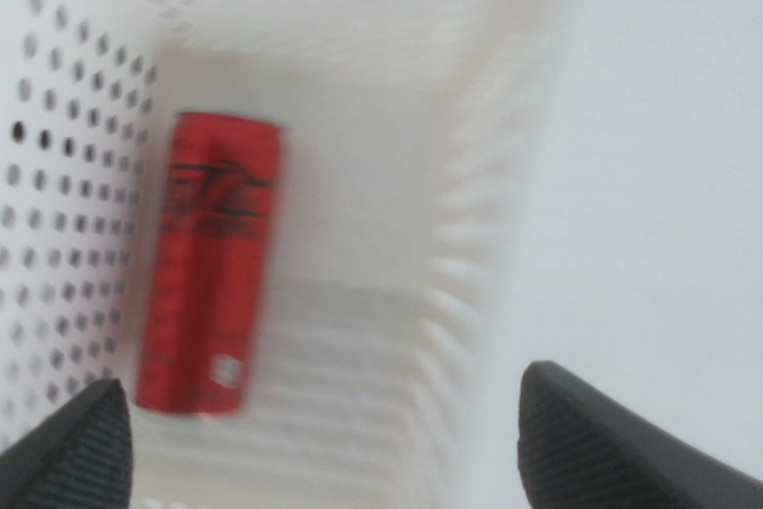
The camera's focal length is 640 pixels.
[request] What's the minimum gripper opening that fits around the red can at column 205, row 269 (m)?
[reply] 0.046 m.
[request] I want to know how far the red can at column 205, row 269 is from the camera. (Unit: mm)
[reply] 269 mm.
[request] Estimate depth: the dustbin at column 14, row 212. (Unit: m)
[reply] 0.232 m.
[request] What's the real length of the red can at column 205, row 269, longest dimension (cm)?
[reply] 12.6 cm.
